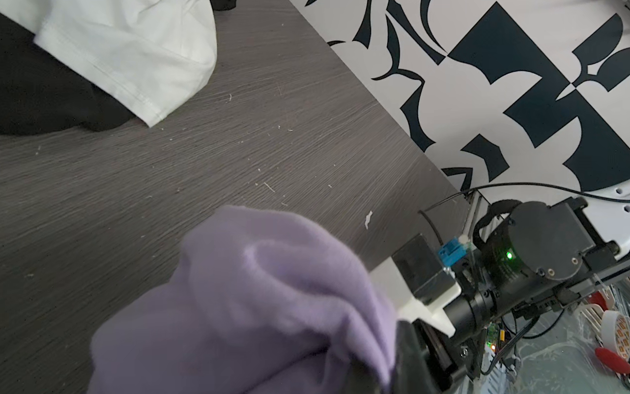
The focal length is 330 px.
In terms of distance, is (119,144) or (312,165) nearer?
(119,144)

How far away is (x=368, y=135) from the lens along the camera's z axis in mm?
605

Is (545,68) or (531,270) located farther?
(545,68)

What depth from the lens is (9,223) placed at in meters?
0.287

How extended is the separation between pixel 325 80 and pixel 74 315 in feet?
1.600

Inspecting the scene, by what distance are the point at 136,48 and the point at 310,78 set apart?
306 millimetres

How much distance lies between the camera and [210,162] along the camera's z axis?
1.302 feet

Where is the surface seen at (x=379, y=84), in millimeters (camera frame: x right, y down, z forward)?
(156, -253, 753)

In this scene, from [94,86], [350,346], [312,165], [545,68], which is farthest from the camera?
[545,68]

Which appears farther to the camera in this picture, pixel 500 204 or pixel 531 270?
pixel 500 204

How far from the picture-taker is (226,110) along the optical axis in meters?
0.453

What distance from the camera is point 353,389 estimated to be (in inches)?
2.74

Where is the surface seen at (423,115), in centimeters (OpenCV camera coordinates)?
(25.4, -17.7, 72.4)

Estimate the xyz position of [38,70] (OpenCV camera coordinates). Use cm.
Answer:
(-22.7, -10.2, 32.0)

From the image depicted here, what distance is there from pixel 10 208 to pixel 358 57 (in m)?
0.645

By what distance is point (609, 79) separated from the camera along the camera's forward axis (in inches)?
19.48

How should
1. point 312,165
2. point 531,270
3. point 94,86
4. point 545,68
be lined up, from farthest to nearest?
point 545,68 > point 312,165 > point 94,86 > point 531,270

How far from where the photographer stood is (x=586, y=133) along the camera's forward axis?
21.67 inches

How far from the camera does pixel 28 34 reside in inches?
12.71

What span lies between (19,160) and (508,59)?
27.70 inches

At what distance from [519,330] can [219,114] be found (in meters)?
0.549

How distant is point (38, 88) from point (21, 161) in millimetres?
58

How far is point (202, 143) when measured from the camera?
406mm
